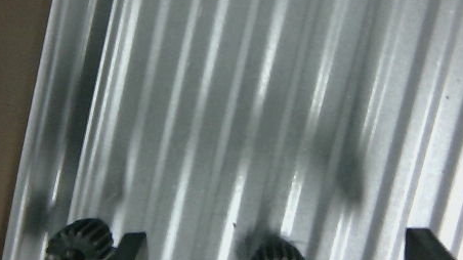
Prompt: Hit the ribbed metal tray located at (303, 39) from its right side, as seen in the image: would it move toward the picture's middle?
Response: Yes.

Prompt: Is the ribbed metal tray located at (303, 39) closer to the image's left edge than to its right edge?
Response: No.

